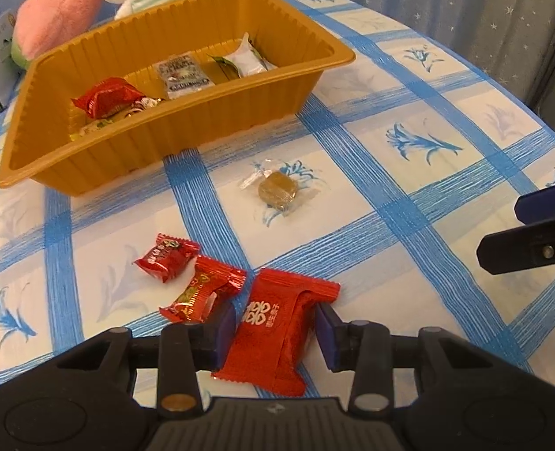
Determine the distance from the spot at pixel (x=471, y=99) to the spot at pixel (x=317, y=89). Report lengths in cm.
Estimated: 16.3 cm.

Please identify which of the spot at pixel (x=349, y=255) and the spot at pixel (x=471, y=99) is nearest the camera.
The spot at pixel (x=349, y=255), by the look of it.

Depth to the spot at pixel (x=293, y=217), please. Report lengths in cm.
About 21.3 cm from the camera.

I need to know which of the spot at pixel (x=366, y=197) and the spot at pixel (x=317, y=89) is farther from the camera.
The spot at pixel (x=317, y=89) is farther.

Depth-wise, which is further back, the spot at pixel (x=190, y=330) or the spot at pixel (x=546, y=284)?
It's the spot at pixel (x=546, y=284).

What's the 3D distance the spot at pixel (x=190, y=330) to the spot at pixel (x=349, y=255) in cm?
Just about 12.4 cm.

